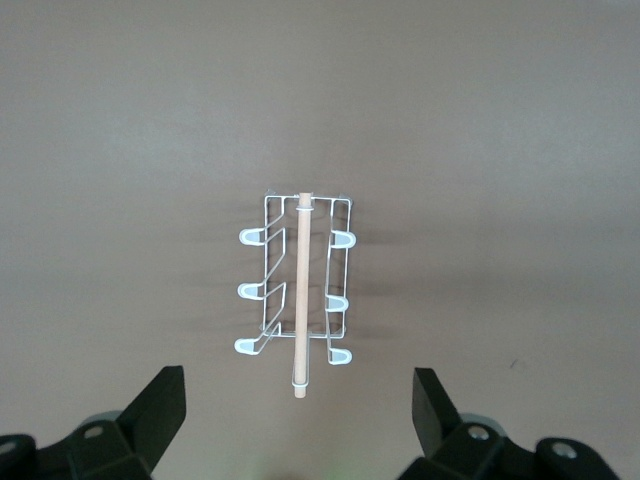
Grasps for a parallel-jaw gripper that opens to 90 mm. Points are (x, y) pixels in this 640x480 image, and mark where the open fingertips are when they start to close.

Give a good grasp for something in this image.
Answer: [[289, 292], [316, 293]]

